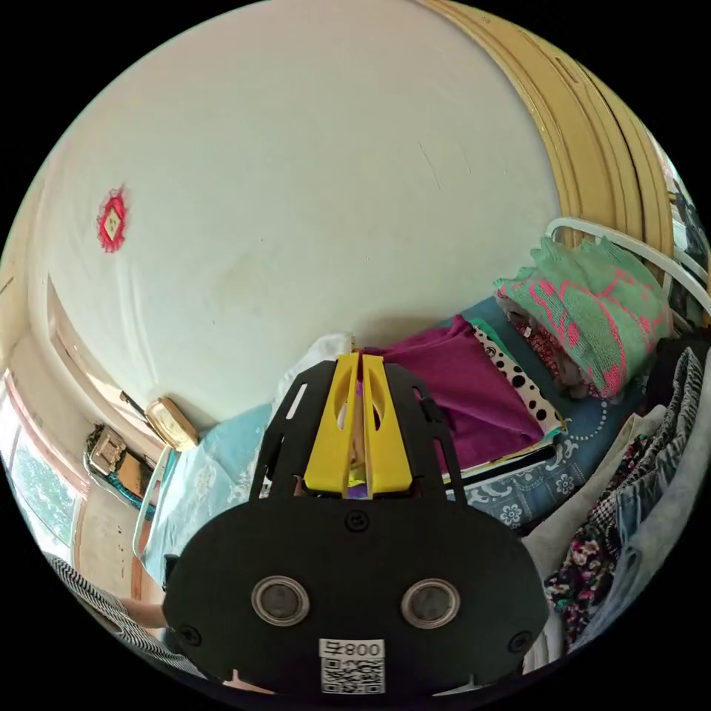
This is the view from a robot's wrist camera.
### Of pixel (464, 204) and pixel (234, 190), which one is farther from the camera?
pixel (464, 204)

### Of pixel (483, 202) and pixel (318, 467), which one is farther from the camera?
pixel (483, 202)

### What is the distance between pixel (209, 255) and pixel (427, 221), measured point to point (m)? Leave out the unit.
0.517

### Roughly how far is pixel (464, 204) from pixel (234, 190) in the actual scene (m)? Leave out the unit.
0.506

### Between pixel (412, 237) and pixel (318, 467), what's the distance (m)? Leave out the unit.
0.493

